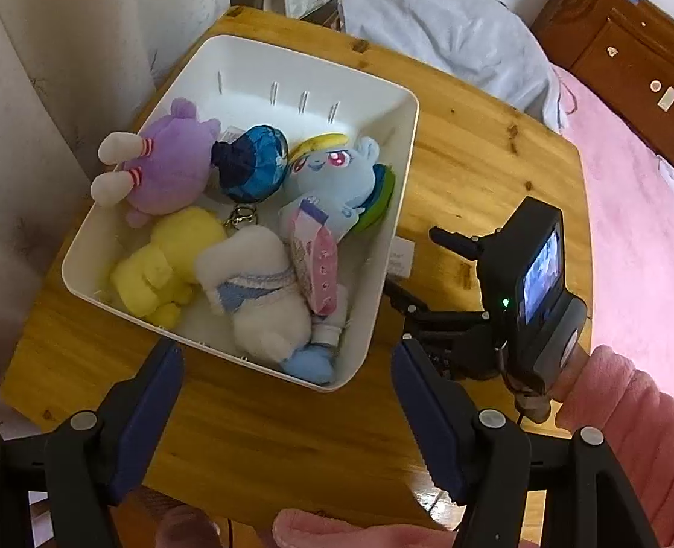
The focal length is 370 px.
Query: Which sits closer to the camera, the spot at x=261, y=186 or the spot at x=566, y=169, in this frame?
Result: The spot at x=261, y=186.
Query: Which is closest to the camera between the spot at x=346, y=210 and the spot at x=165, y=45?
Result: The spot at x=346, y=210.
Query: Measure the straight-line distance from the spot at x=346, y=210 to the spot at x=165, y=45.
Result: 420 mm.
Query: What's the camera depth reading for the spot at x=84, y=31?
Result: 275 mm.
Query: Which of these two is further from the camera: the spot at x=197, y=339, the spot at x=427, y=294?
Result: The spot at x=427, y=294.
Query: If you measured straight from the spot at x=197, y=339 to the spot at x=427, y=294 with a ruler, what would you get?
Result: 221 mm.
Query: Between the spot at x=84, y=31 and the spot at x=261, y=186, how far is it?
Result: 291 mm.
